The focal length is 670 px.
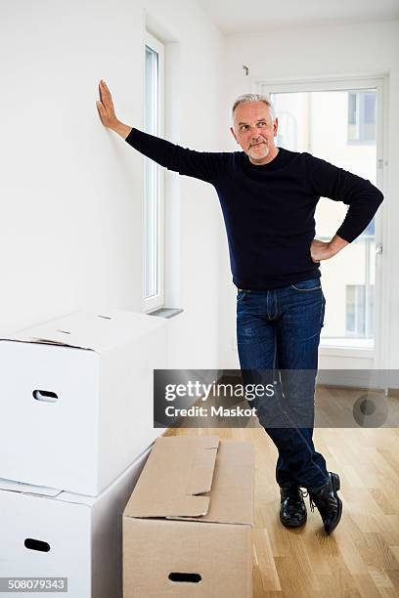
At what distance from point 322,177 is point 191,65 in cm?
176

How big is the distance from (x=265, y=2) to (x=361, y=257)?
71.7 inches

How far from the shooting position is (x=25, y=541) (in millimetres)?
1701

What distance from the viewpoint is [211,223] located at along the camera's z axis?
14.7 feet

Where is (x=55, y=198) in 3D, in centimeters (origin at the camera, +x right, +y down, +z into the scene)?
(-47, -33, 219)

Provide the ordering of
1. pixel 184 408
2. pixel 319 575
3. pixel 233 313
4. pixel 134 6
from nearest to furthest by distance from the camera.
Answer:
pixel 319 575
pixel 134 6
pixel 184 408
pixel 233 313

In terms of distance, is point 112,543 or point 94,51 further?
point 94,51

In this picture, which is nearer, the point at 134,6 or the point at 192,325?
the point at 134,6

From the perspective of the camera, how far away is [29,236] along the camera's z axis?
6.66ft

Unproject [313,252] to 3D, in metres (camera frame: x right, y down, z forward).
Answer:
(0.42, -0.17, 2.51)

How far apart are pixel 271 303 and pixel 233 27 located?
9.18 ft

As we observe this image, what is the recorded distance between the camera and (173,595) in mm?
1672

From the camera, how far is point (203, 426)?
3836 mm

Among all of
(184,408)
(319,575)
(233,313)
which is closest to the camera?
(319,575)

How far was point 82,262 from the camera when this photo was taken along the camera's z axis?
2.41 metres

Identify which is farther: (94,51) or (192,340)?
(192,340)

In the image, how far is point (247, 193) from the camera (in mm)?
2471

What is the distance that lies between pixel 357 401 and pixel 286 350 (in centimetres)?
215

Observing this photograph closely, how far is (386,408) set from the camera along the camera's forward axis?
424cm

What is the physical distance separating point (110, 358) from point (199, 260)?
2509mm

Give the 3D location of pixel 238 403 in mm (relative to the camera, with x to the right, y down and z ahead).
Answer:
(256, 690, 4469)

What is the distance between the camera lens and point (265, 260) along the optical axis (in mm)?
2438

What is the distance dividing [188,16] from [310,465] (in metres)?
2.60
